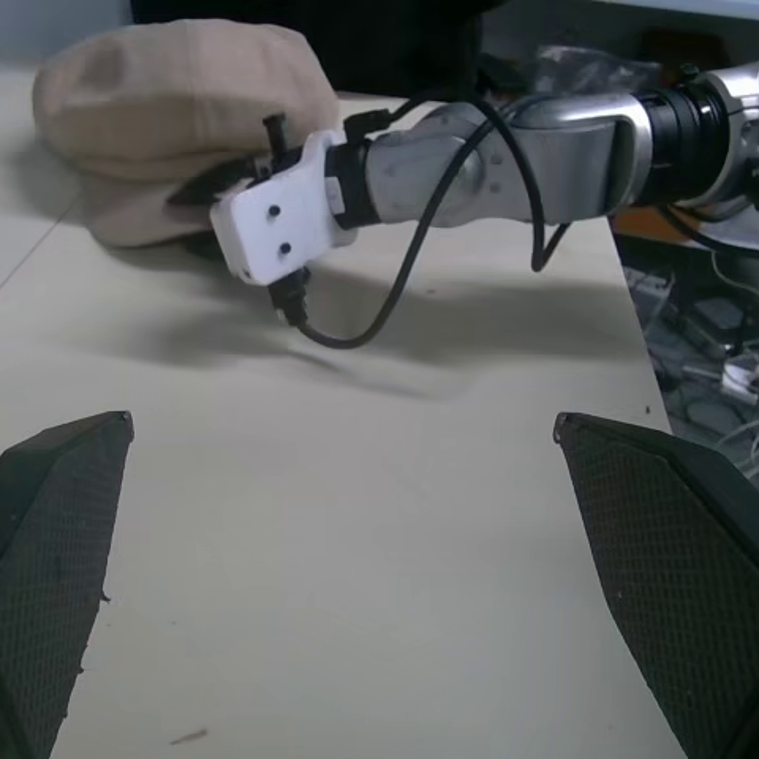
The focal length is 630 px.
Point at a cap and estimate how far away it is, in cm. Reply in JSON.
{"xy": [146, 106], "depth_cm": 39.5}
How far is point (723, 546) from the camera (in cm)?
6.4
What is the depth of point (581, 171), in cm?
29.3
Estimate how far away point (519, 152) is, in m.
0.28
